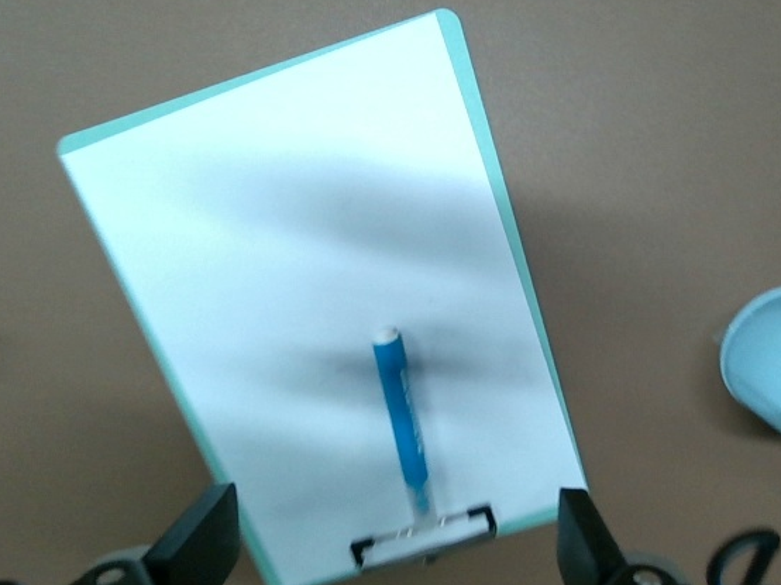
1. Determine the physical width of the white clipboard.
About 0.222 m across.
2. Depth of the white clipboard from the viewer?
I'd say 0.304 m.
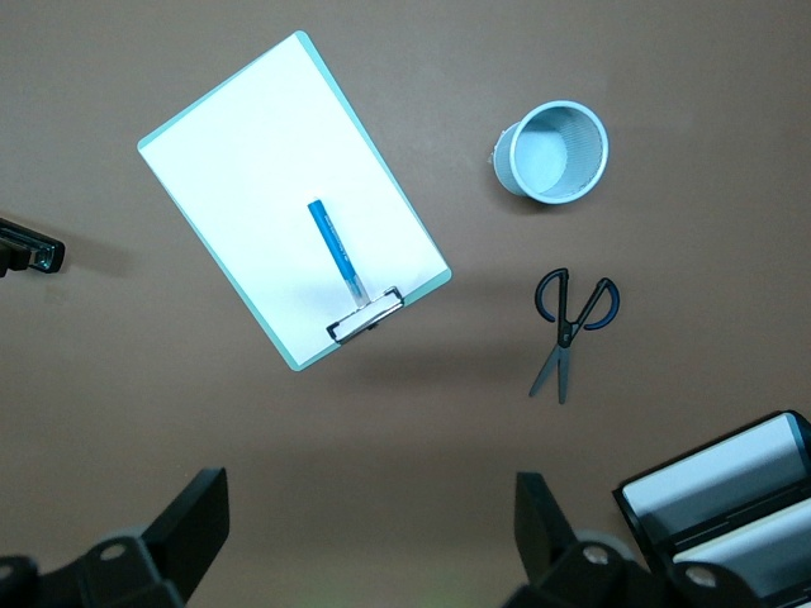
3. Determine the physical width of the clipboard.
About 0.221 m across.
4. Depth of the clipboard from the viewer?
I'd say 0.534 m.
